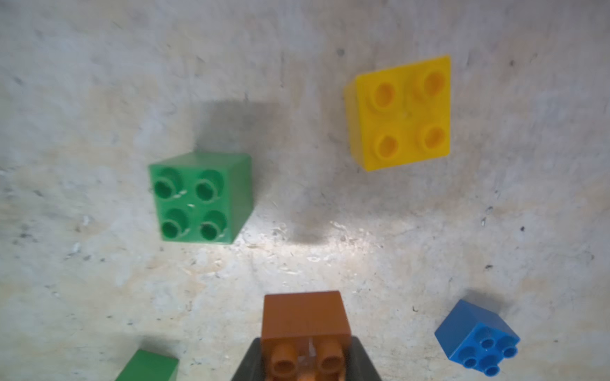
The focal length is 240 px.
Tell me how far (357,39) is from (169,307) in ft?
0.621

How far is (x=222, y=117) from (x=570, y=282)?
0.760 ft

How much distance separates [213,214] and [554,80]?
0.169m

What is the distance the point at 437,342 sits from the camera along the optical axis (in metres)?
0.161

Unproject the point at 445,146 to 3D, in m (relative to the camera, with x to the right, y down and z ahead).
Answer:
(0.052, -0.015, 0.087)

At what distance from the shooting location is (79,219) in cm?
14.3

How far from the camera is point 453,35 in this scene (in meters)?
0.112

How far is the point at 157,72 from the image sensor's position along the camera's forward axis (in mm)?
120

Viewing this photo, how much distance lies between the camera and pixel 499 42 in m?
0.112

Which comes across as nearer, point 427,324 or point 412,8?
point 412,8

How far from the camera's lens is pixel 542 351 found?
16.1cm

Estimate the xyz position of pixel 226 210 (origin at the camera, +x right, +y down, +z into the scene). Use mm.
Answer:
(-32, 8, 96)

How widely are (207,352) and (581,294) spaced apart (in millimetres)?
261

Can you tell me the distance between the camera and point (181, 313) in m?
0.161

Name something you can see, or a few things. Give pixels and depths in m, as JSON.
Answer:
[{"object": "orange brick", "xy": [303, 320], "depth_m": 0.081}, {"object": "yellow brick", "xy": [401, 112], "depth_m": 0.085}]

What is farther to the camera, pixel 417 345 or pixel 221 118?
pixel 417 345

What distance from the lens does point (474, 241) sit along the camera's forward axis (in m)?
0.139

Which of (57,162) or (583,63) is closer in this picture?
(583,63)
